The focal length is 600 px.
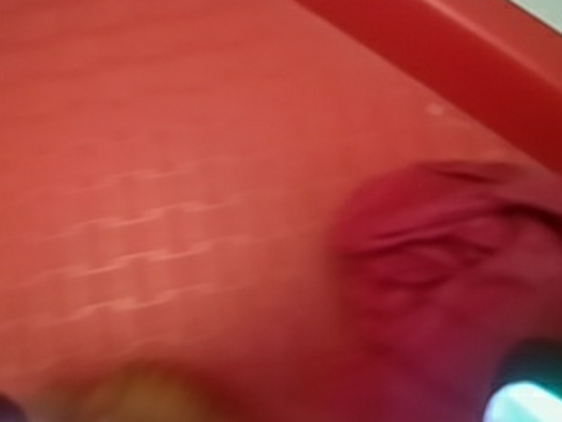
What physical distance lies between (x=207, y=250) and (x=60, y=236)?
0.030m

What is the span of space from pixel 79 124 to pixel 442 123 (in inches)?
2.98

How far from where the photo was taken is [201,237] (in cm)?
11.9

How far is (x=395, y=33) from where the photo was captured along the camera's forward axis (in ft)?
0.399

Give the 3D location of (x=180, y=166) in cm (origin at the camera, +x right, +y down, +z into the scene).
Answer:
(-2.1, -0.9, 12.1)

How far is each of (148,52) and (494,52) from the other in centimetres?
7.0

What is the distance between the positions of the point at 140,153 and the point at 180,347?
0.131ft

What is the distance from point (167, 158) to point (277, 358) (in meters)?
0.046

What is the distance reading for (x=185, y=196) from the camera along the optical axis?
0.120 metres

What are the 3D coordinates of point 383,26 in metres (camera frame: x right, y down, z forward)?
(0.021, -0.038, 0.122)

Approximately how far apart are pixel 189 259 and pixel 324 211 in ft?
0.094

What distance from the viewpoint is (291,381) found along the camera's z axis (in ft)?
0.374

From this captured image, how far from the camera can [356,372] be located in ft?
0.377

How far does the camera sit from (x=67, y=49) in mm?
123

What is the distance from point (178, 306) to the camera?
11.6 centimetres

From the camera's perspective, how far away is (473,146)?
0.125 meters

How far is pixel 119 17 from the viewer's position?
12.5 centimetres

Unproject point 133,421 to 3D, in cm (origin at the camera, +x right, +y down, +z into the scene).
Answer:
(-2.3, 3.2, 9.0)
